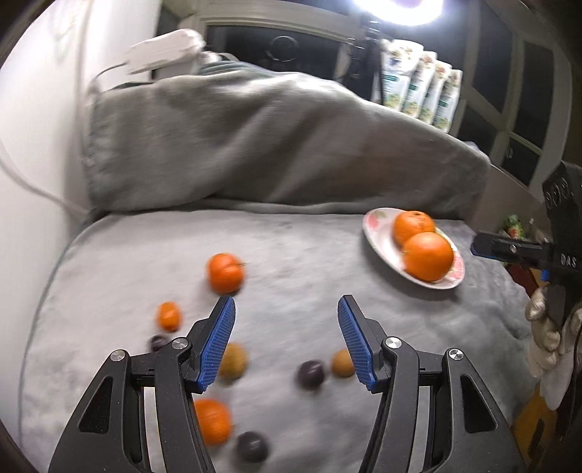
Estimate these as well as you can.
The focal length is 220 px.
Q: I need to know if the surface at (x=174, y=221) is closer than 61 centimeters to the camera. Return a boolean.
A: True
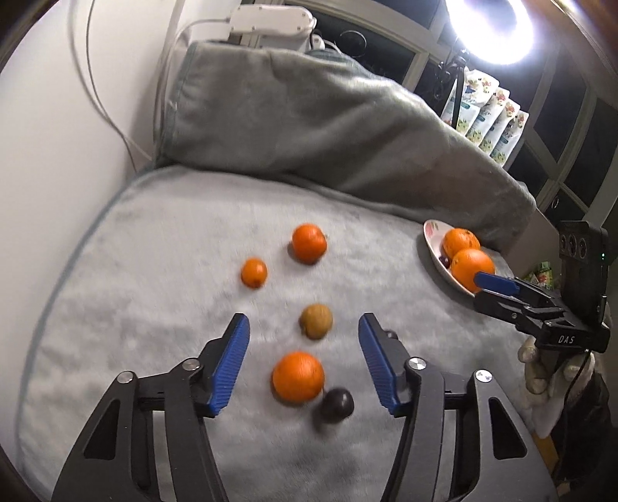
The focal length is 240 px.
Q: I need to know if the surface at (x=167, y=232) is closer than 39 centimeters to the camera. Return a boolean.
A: True
